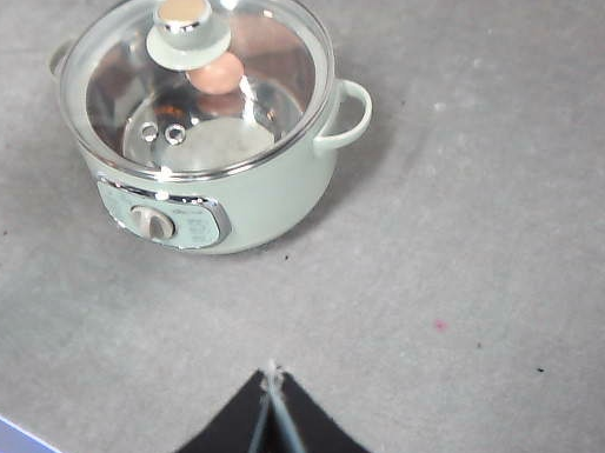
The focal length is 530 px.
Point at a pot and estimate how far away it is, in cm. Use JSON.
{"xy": [208, 175], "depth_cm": 41.2}
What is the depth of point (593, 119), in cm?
56.8
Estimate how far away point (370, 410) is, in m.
0.454
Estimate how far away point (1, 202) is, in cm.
57.9
